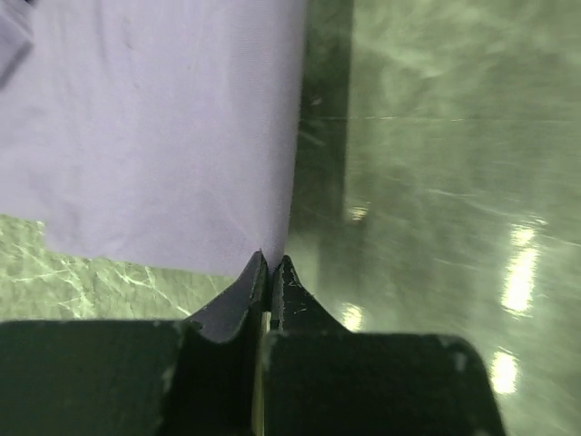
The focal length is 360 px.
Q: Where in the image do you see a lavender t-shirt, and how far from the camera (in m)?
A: (153,136), 0.22 meters
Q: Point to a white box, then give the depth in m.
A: I can't tell, because I don't see any white box.
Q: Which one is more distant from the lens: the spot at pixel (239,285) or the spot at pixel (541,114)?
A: The spot at pixel (541,114).
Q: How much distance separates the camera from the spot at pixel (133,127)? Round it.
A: 0.22 meters.
